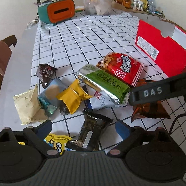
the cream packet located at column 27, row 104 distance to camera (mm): 162
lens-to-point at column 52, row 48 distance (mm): 348
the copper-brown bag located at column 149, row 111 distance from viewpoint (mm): 170
